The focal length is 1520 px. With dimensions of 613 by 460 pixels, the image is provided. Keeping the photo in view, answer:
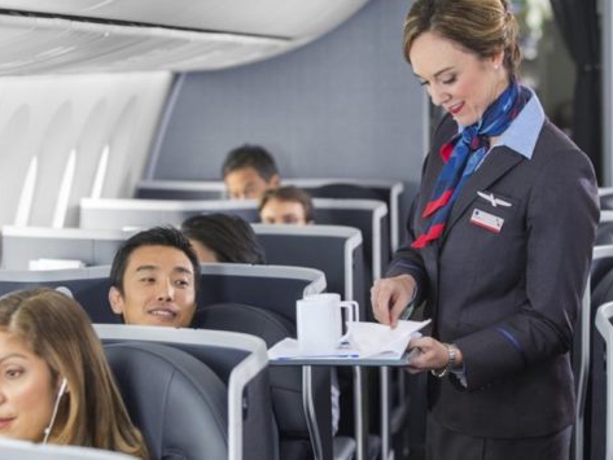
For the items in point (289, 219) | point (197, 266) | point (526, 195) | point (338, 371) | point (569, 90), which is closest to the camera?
point (526, 195)

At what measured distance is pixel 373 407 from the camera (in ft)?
21.2

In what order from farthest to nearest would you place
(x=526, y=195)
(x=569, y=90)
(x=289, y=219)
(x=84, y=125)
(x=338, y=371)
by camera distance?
(x=569, y=90), (x=84, y=125), (x=289, y=219), (x=338, y=371), (x=526, y=195)

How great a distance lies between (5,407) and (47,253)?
3.09m

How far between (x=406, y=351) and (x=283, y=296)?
156 centimetres

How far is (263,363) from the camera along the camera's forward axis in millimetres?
3238

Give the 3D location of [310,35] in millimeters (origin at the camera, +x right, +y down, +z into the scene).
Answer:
(22, -1115, 8704)

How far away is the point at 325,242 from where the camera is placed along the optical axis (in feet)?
18.9

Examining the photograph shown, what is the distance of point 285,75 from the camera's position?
9.78 metres

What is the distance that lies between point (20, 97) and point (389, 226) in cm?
289

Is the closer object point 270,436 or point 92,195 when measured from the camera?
point 270,436

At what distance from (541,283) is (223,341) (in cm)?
76

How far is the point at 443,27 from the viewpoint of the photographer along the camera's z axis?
3.16 m

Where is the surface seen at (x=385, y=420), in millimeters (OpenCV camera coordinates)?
(329, 793, 6308)

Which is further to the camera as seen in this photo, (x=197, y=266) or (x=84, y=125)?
(x=84, y=125)

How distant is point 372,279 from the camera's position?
7.06m

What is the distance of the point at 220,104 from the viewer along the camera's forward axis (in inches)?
388

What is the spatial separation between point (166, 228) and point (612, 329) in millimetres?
1444

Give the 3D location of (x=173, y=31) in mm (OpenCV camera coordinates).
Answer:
(-505, -750, 5746)

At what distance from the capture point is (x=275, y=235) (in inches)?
232

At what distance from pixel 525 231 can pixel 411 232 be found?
17.7 inches

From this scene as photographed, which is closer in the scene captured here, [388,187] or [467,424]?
[467,424]

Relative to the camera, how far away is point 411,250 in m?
3.54
